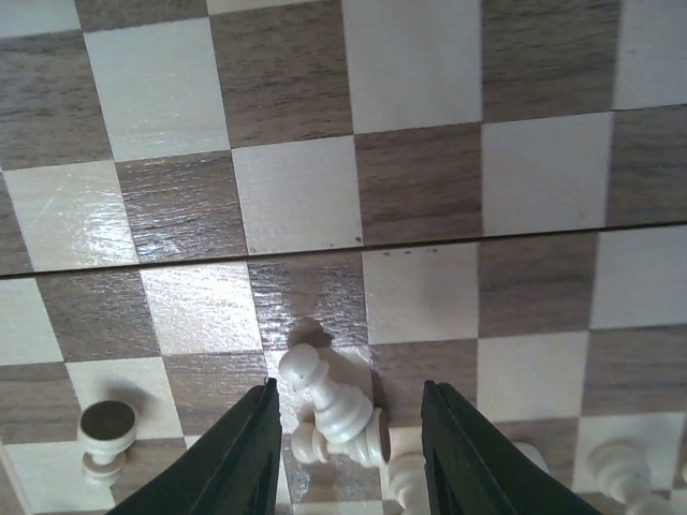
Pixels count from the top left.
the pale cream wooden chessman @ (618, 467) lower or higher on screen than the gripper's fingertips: lower
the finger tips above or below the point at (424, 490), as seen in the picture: above
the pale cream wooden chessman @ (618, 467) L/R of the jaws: right
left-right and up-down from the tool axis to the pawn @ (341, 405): left 0.2 centimeters / down 1.3 centimeters
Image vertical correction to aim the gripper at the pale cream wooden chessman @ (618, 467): down
